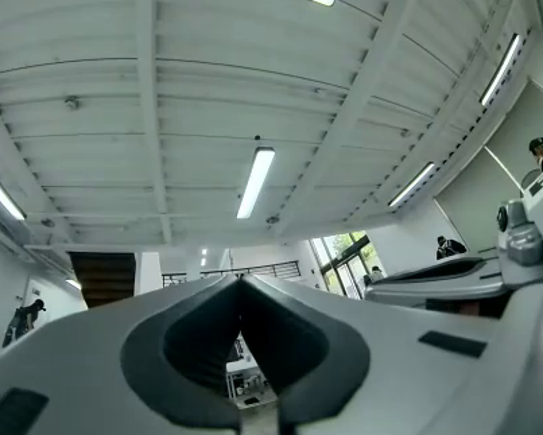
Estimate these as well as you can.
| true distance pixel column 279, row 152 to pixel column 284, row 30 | 134.1 cm |
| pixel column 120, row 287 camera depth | 346.7 cm |
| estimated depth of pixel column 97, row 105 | 116.2 cm |
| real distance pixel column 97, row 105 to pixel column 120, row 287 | 368.7 cm |
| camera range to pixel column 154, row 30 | 83.2 cm |
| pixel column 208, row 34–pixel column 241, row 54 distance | 30.7 cm |
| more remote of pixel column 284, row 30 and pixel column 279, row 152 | pixel column 279, row 152 |
